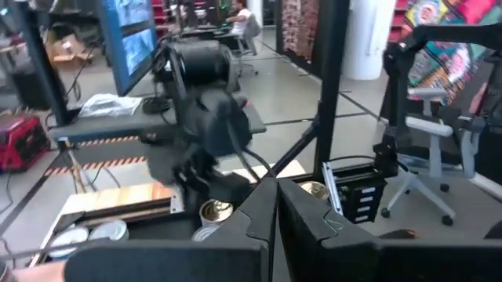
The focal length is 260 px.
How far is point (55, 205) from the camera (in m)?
1.975
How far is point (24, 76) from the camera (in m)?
3.263
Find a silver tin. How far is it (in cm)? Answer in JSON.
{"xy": [112, 230], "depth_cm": 63.8}
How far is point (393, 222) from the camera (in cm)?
167.4
